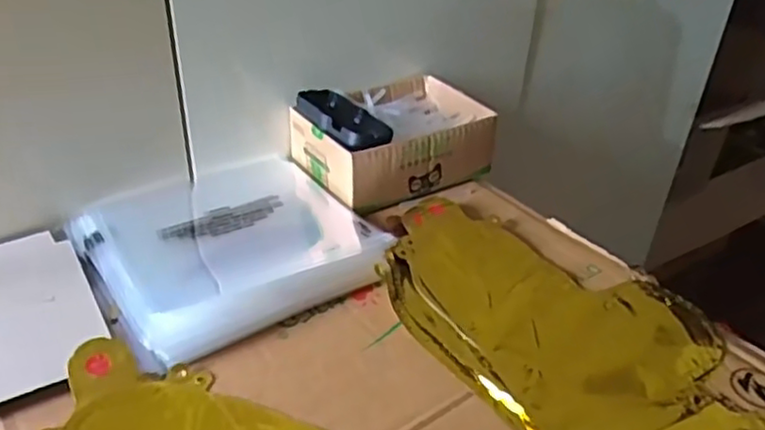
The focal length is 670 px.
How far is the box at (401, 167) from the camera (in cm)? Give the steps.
Opposite edges: (299, 165), (497, 116)
Actual size: about 21.9 cm
Size in the image = sqrt((497 - 299)^2 + (165 - 116)^2) = 204 px
Distance = focal length * actual size / size in the image = 670 * 21.9 / 204 = 71.9 cm
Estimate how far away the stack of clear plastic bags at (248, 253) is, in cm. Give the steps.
Opposite edges: (116, 332), (370, 223)
Actual size: about 24.6 cm
Size in the image = sqrt((370 - 116)^2 + (332 - 223)^2) = 276 px
Distance = focal length * actual size / size in the image = 670 * 24.6 / 276 = 59.7 cm
